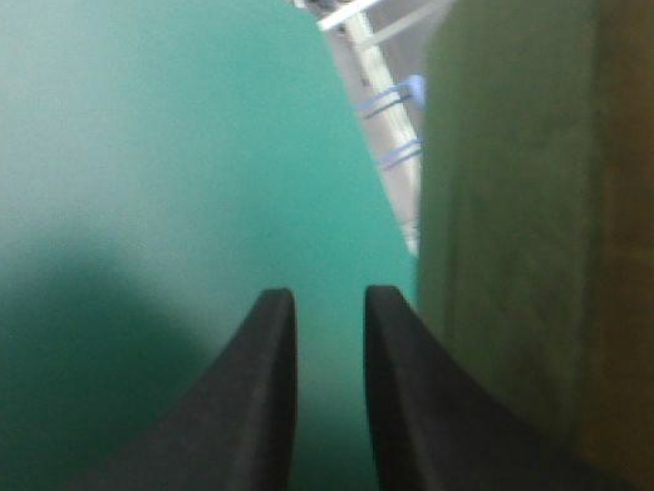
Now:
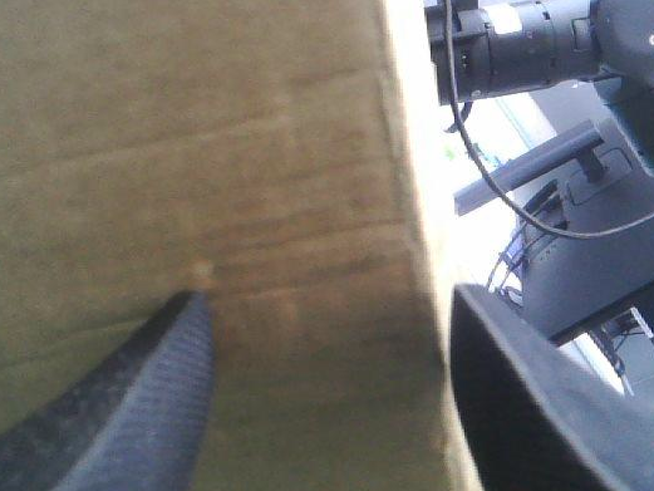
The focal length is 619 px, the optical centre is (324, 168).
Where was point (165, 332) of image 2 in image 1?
on the gripper
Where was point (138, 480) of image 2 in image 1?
on the gripper
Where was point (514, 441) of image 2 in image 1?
on the gripper
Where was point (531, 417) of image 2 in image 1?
on the gripper
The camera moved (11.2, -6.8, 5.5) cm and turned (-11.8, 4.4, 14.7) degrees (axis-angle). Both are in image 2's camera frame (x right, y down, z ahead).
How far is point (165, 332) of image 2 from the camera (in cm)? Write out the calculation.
In image 1: it moves with the camera, so can't triangulate
Depth ≈ 9.8 cm
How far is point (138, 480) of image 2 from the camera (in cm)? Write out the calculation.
In image 1: it moves with the camera, so can't triangulate
Depth ≈ 8.0 cm
